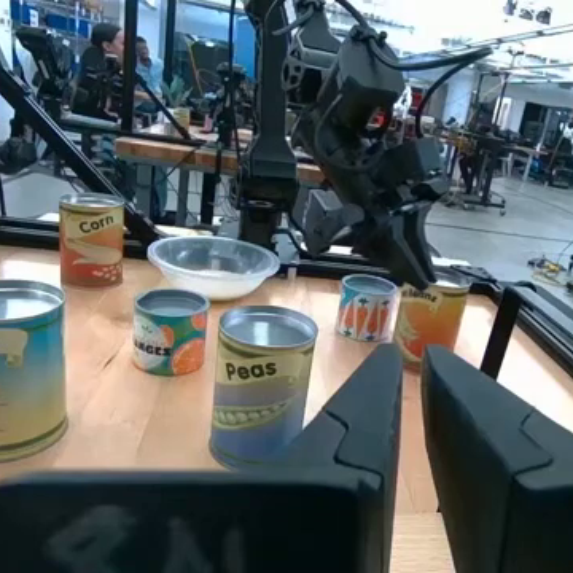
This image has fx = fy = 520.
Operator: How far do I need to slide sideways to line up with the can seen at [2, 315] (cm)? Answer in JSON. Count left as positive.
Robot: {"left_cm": 22.9}
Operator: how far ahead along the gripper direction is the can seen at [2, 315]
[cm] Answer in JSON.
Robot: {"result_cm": 18.8}
